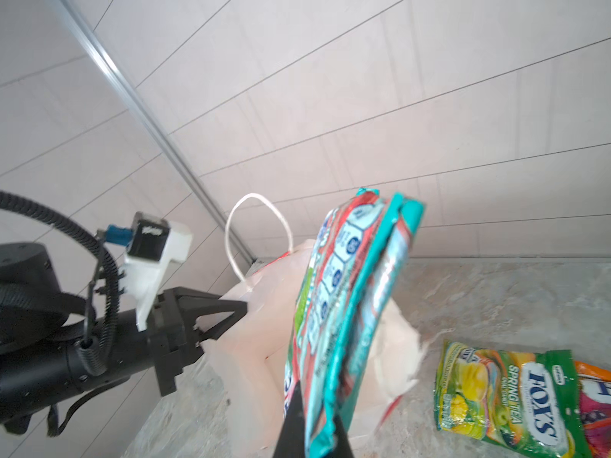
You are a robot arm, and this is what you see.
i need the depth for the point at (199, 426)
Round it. 55 centimeters.
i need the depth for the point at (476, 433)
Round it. 32 centimeters.
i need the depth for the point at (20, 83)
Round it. 58 centimeters.
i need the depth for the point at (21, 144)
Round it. 57 centimeters.
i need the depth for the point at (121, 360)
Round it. 24 centimeters.
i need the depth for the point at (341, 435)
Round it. 6 centimeters.
